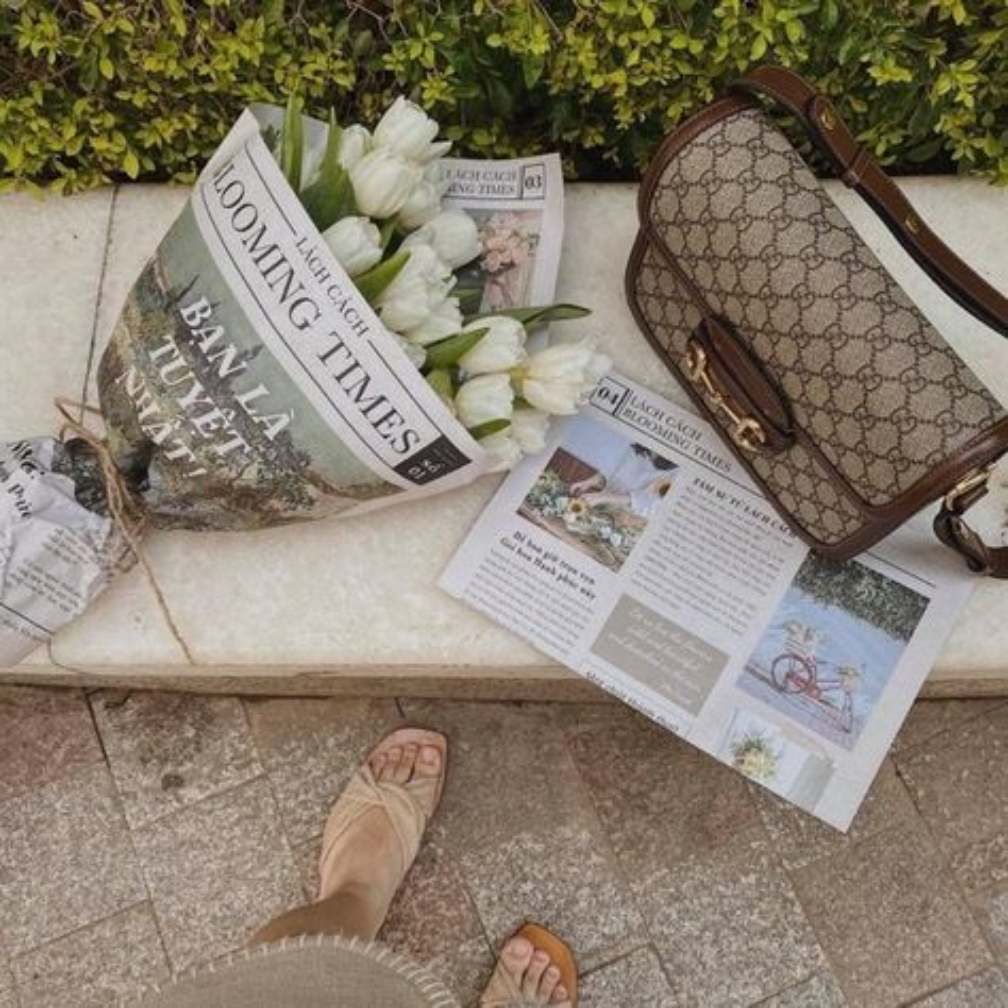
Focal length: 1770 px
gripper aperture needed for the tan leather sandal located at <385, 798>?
7.3 cm
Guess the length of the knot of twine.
18.4 cm
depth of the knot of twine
111.1 cm
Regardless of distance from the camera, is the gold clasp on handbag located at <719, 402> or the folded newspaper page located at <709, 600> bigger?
the folded newspaper page
